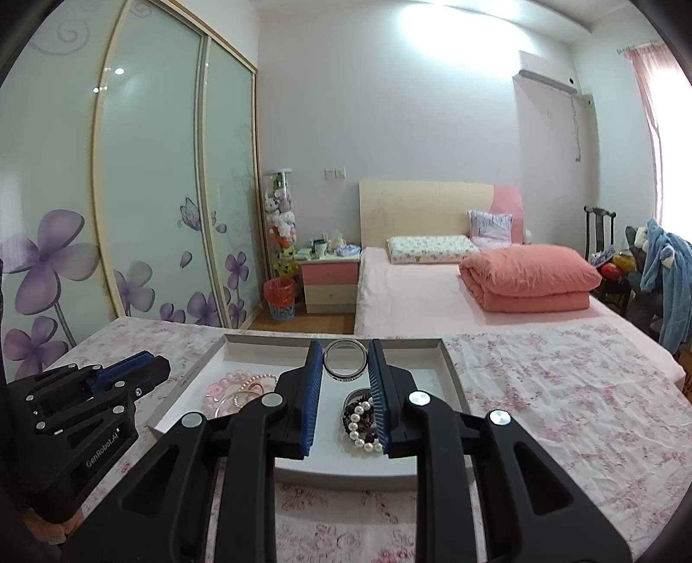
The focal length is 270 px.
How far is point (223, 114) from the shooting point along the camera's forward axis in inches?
58.57

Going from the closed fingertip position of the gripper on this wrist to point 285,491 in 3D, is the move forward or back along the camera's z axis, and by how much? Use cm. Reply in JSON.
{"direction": "forward", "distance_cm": 4.5}

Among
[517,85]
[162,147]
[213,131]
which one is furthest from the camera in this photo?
[517,85]

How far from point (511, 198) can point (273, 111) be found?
7.386 ft

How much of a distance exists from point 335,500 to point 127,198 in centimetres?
126.2

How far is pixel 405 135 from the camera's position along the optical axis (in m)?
1.958

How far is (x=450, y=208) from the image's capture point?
2.043 m

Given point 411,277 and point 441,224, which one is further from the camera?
point 441,224

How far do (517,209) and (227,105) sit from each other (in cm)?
251.8

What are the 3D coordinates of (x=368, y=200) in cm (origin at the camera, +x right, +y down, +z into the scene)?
(18.3, -65.1, 210.1)

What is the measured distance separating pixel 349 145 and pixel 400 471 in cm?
225.1

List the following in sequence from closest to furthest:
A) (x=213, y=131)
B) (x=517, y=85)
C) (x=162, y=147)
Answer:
1. (x=162, y=147)
2. (x=213, y=131)
3. (x=517, y=85)

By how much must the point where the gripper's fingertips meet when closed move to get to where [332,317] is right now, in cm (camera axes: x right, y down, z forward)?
(-10.5, 24.8, 194.2)

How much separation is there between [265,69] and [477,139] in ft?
6.690

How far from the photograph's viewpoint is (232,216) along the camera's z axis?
177.1 cm

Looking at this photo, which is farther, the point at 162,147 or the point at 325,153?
the point at 325,153

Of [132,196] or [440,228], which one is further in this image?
[440,228]

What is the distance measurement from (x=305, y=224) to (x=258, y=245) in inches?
17.84

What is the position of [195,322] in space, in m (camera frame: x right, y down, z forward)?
(-0.869, 0.242, 1.358)

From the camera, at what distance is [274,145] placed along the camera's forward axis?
2070 millimetres

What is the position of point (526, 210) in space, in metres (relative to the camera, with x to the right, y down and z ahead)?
(1.687, -0.656, 2.021)

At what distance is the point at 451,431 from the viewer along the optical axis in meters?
0.061

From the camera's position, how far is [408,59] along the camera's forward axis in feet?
5.595

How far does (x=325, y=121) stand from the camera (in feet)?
6.484

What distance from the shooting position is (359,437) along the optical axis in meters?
0.225

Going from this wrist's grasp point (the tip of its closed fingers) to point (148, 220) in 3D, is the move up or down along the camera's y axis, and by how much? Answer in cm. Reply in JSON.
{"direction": "up", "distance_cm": 32.2}

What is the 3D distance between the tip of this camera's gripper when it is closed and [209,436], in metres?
0.079
